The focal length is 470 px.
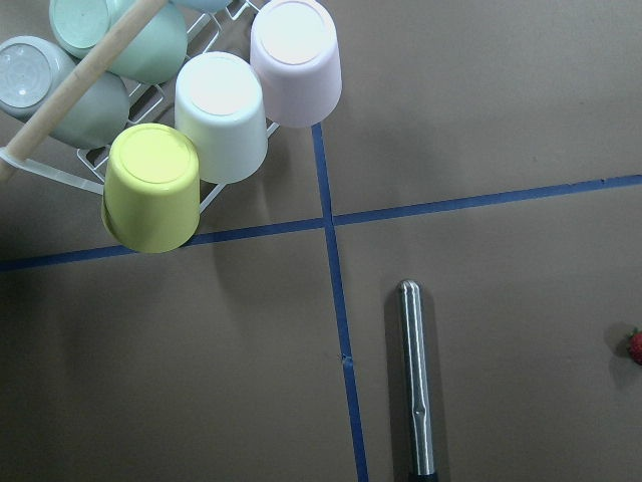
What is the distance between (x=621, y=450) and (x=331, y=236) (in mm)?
333

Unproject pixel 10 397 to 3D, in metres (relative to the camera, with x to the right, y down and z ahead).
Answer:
(-0.304, 0.150, 0.453)

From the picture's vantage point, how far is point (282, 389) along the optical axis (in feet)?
1.453

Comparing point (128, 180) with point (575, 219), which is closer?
point (128, 180)

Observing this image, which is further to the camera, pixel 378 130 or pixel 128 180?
pixel 378 130

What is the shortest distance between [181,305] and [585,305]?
0.384 meters

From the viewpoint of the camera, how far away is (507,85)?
0.455 metres

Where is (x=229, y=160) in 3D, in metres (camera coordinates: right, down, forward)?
(-0.068, -0.061, 0.341)

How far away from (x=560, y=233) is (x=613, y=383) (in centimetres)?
14.6

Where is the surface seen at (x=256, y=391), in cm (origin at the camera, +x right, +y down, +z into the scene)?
(-6.2, 14.0, 44.4)

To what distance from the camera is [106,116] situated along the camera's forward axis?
0.372 meters

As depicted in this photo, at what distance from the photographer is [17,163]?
29.3 cm

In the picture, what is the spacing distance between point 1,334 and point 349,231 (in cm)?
35.7

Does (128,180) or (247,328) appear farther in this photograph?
(247,328)

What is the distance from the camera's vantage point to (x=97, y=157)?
46.5cm

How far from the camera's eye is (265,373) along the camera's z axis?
1.459 ft

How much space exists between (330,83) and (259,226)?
165mm

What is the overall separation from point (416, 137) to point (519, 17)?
0.157 m

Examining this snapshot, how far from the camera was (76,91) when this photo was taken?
0.978 feet

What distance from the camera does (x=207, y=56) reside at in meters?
0.309

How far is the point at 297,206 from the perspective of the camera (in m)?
0.455
